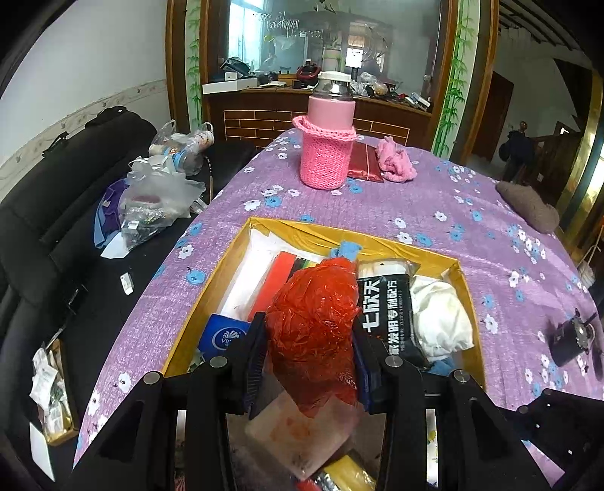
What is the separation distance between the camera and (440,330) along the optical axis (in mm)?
163

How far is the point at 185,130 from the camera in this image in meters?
1.16

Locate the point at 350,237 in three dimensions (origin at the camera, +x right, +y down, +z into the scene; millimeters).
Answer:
(44, -21, 226)

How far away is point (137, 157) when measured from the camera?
0.80 m

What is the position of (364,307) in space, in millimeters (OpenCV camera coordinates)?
(47, 38, 178)

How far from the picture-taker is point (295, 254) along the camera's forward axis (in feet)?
0.79

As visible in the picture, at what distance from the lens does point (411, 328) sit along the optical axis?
0.16 m

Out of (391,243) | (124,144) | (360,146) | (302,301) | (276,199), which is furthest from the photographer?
(124,144)

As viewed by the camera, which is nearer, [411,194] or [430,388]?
[430,388]

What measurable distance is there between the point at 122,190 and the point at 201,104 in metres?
0.67

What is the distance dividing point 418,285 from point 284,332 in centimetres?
14.0

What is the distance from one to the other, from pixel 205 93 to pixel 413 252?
123.6 centimetres

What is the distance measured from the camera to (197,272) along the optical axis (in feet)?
0.74

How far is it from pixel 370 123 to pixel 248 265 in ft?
3.36

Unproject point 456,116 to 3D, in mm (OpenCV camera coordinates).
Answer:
(837, -791, 921)

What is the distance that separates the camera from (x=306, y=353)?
0.312 feet

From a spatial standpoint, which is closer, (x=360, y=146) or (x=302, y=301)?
(x=302, y=301)

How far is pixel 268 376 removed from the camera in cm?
14.6

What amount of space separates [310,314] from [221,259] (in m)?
0.12

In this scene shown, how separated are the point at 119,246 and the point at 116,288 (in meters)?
0.19

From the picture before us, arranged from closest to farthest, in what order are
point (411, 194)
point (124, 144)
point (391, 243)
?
1. point (391, 243)
2. point (411, 194)
3. point (124, 144)

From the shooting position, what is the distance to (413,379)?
0.212 feet

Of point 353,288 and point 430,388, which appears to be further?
point 353,288
